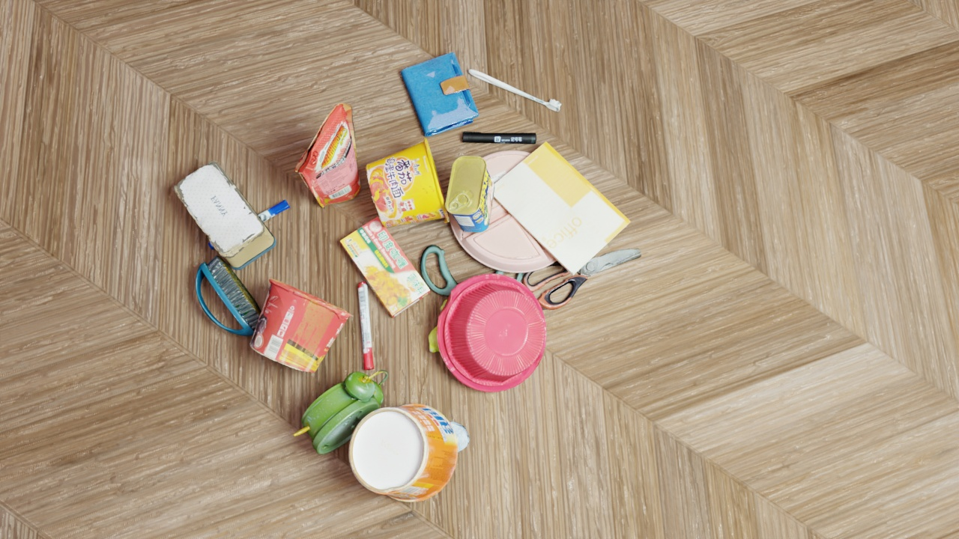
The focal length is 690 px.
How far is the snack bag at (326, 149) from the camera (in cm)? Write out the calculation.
Opposite edges: (335, 105), (346, 201)
True size across the view ≈ 15.2 cm
Size in the image = sqrt((346 - 335)^2 + (201 - 105)^2) = 97 px
Distance from the camera = focal length * true size / size in the image = 690 * 15.2 / 97 = 108.1 cm
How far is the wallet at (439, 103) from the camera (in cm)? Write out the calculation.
Opposite edges: (428, 60), (453, 129)
True size across the view ≈ 13.1 cm
Size in the image = sqrt((453 - 428)^2 + (129 - 60)^2) = 73 px
Distance from the camera = focal length * true size / size in the image = 690 * 13.1 / 73 = 123.8 cm
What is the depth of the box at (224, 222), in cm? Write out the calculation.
Opposite edges: (190, 173), (256, 259)
True size across the view ≈ 17.6 cm
Size in the image = sqrt((256 - 190)^2 + (259 - 173)^2) = 108 px
Distance from the camera = focal length * true size / size in the image = 690 * 17.6 / 108 = 112.4 cm
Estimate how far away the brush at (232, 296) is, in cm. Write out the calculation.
Opposite edges: (200, 264), (250, 335)
True size across the view ≈ 13.9 cm
Size in the image = sqrt((250 - 200)^2 + (335 - 264)^2) = 87 px
Distance from the camera = focal length * true size / size in the image = 690 * 13.9 / 87 = 110.2 cm
